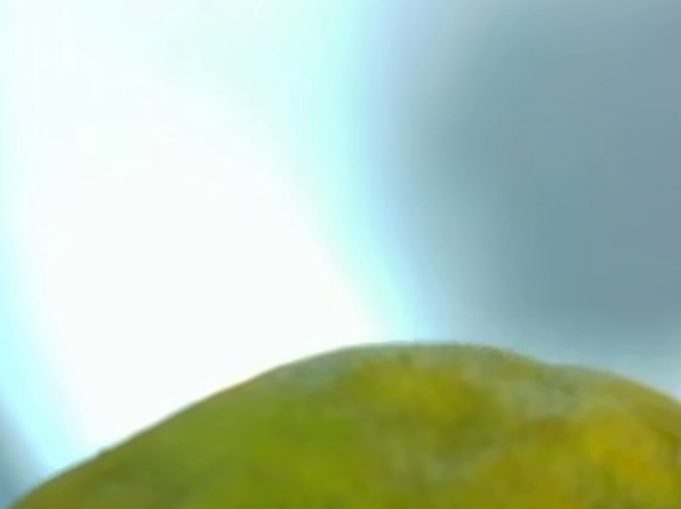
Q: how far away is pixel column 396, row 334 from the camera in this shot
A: About 23 centimeters.
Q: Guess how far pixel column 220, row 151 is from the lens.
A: About 23 centimeters.
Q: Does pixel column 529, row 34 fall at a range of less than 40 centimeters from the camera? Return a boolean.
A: True
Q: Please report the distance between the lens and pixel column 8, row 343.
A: About 23 centimeters.
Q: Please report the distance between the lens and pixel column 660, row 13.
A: About 22 centimeters.
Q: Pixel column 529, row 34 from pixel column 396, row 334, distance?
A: About 5 centimeters.
